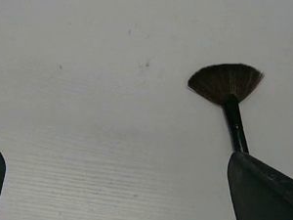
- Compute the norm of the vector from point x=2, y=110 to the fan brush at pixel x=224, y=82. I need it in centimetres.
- About 23.7 centimetres.
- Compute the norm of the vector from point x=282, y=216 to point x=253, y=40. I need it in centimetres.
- About 38.8 centimetres.
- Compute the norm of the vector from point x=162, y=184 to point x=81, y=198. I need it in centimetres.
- About 8.2 centimetres.
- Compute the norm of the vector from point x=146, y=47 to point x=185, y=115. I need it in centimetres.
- About 8.9 centimetres.
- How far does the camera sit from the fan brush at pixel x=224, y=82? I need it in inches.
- About 16.7 inches.
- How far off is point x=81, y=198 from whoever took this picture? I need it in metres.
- About 0.367 metres.
